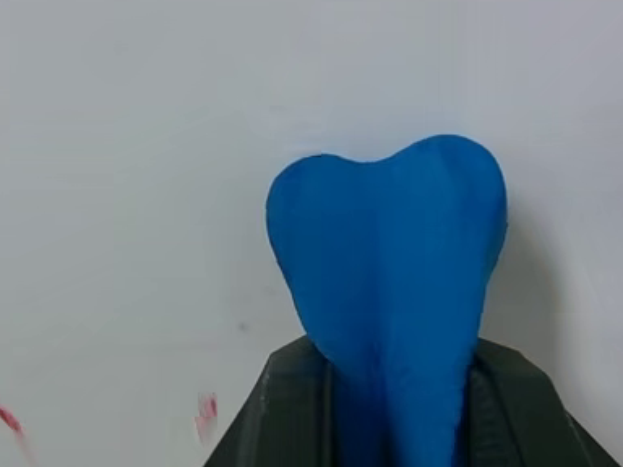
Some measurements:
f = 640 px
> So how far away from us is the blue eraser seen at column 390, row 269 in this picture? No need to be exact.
about 9 cm
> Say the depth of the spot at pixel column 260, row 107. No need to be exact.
about 10 cm
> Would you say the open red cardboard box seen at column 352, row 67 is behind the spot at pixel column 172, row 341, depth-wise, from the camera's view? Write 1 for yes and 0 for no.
no open red cardboard box in this image
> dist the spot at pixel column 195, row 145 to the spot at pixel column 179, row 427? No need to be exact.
about 6 cm
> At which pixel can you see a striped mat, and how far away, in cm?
striped mat not visible
